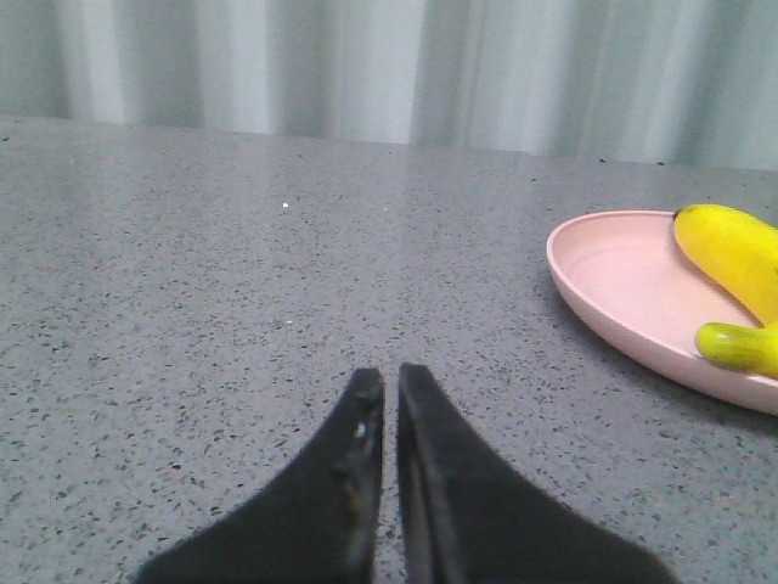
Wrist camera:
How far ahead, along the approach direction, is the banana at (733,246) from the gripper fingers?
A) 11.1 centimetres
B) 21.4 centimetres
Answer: B)
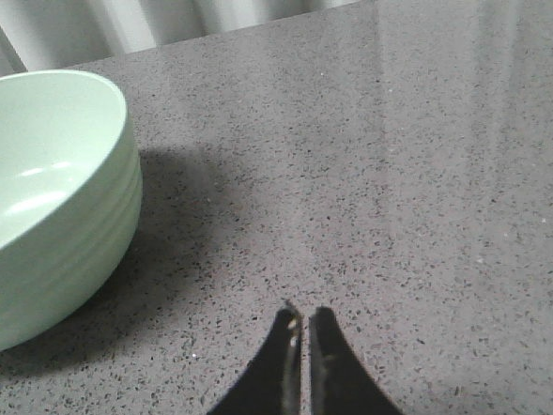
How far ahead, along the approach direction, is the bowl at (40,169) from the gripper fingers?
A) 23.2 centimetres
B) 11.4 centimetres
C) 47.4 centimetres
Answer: A)
